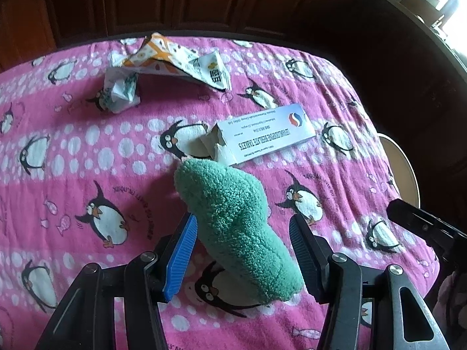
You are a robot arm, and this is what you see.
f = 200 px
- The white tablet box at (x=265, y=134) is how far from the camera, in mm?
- 200 millimeters, roughly.
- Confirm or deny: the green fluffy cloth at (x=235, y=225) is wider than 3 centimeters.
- Yes.
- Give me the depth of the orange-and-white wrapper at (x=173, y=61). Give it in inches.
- 6.7 inches or so.
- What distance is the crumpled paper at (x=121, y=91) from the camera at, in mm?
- 167 millimeters from the camera.
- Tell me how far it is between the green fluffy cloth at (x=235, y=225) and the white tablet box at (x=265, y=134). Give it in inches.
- About 4.0 inches.
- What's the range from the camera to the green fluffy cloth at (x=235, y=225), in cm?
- Estimated at 13.4 centimeters.
